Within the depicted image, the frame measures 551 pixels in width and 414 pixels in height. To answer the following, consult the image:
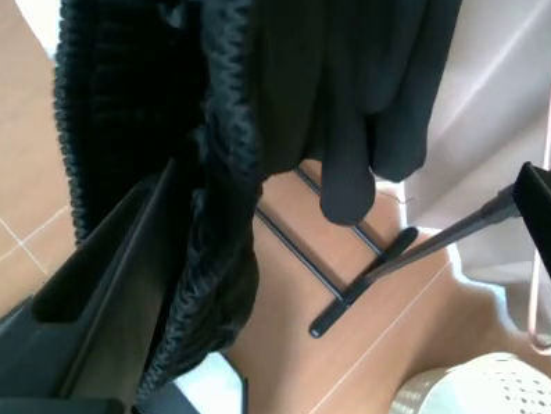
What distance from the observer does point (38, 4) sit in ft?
1.540

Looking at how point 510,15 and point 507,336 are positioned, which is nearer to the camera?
point 510,15

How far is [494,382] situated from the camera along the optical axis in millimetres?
1036

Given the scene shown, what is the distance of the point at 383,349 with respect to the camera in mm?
1150

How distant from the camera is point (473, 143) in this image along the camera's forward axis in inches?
31.05

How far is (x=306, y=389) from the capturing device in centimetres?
112.2

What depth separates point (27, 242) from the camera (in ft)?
3.853

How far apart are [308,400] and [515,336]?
578 mm

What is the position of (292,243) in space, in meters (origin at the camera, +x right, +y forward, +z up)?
(0.046, 1.212, -0.096)

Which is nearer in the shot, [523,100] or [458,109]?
[523,100]

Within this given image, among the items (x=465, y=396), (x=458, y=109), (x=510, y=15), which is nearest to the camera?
(x=510, y=15)

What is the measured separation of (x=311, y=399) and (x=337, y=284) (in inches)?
11.43

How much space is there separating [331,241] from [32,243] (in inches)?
29.53

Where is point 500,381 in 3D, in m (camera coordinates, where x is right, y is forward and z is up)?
(0.511, 0.990, -0.396)

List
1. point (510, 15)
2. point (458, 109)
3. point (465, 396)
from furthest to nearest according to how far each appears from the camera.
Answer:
point (465, 396) → point (458, 109) → point (510, 15)

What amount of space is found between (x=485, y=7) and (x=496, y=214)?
0.928 ft

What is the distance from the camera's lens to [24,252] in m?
1.166

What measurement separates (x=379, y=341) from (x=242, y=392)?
1.398 ft

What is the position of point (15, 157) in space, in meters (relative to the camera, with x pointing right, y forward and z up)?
(-0.671, 1.232, 0.129)

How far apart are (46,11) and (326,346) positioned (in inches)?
37.11

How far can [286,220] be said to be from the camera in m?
1.239

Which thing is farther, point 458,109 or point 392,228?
point 392,228

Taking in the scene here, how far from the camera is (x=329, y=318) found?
1.143 m
